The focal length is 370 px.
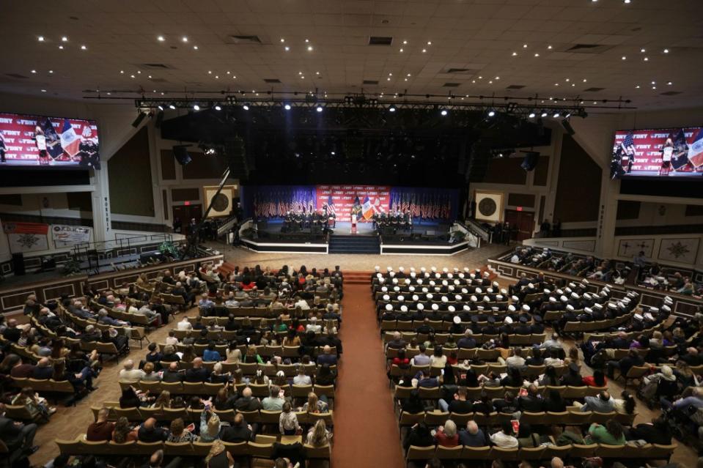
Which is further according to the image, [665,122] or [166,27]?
[665,122]

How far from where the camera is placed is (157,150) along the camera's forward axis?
73.0 ft

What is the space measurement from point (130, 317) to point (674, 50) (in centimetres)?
1629

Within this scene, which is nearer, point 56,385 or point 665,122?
point 56,385

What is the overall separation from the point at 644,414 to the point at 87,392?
40.4 feet

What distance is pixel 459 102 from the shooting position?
16438mm

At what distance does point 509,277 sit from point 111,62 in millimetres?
18328

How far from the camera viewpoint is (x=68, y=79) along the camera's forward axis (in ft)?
42.8

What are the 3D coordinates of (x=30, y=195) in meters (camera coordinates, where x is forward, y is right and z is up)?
(17.95, -15.71, 1.87)

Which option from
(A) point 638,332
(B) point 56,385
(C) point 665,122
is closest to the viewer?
(B) point 56,385

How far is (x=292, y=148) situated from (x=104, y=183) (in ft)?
31.9

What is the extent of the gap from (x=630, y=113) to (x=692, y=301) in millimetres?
9540

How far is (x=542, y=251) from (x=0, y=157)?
2577cm

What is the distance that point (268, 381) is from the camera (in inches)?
295

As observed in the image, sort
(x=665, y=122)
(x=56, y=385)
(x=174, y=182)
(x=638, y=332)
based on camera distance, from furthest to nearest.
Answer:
(x=174, y=182) → (x=665, y=122) → (x=638, y=332) → (x=56, y=385)

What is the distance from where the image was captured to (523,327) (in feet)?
34.2

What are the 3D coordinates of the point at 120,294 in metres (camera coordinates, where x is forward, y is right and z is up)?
(13.21, -8.32, -2.16)

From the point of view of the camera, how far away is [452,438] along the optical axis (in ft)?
19.2

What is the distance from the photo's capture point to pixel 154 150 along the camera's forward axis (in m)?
22.2

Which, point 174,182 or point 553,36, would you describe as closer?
point 553,36

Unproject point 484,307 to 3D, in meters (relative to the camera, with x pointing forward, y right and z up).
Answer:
(12.42, 4.52, -2.48)

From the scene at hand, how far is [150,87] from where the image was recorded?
1451cm

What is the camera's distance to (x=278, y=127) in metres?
18.4
